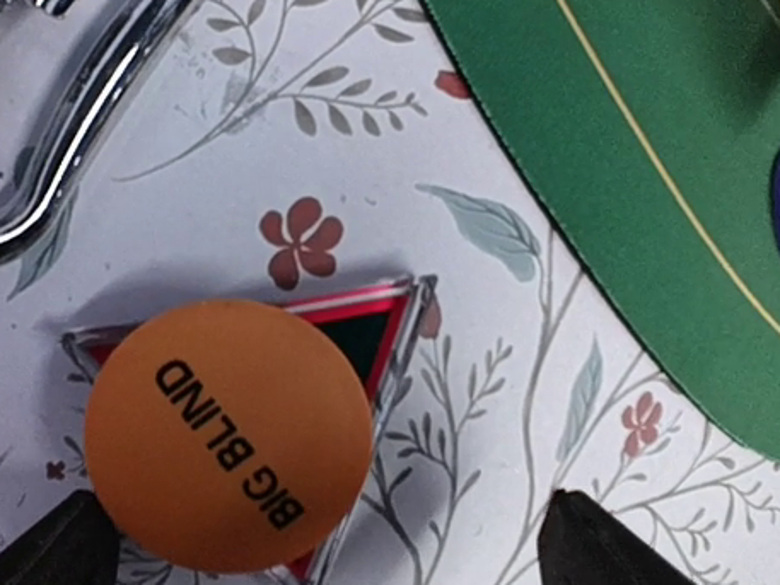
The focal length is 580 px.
To tow the orange disc closer to the centre of the photo, which side of it should the rope be tied to, right or left?
=> right
Where, right or left, would the orange disc be in a top-bottom flipped copy of the picture?
=> left
